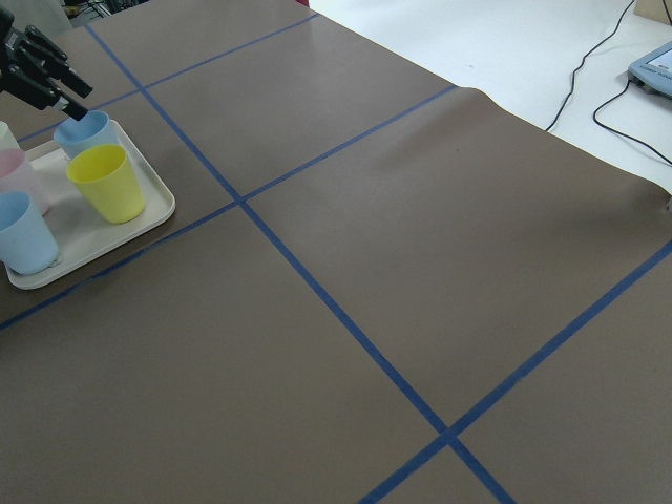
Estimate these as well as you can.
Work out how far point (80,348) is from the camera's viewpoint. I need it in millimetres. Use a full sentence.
From the viewpoint of this photo, point (80,348) is 529 millimetres away.
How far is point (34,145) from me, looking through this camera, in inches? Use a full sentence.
Relative to the camera, point (34,145) sits at a depth of 32.0 inches.
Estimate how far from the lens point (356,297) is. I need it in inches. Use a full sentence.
Point (356,297) has a depth from the camera of 20.9 inches.
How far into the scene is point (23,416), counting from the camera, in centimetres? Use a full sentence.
Point (23,416) appears at a camera distance of 48.2 centimetres.
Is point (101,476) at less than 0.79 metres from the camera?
yes
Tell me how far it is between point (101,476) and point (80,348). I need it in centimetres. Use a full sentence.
A straight line from point (101,476) to point (80,348) would be 15.1 centimetres long.
